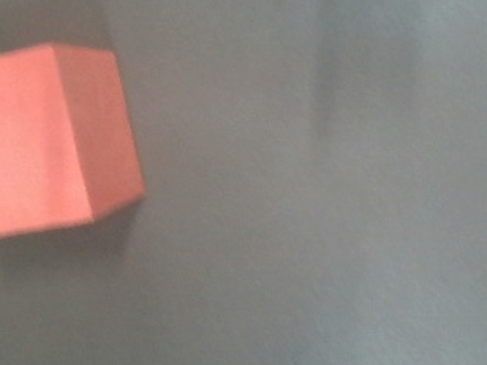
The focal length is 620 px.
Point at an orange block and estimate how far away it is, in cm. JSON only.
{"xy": [26, 128], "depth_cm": 21.4}
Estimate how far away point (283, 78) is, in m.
0.252
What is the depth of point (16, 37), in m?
0.273
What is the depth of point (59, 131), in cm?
21.2
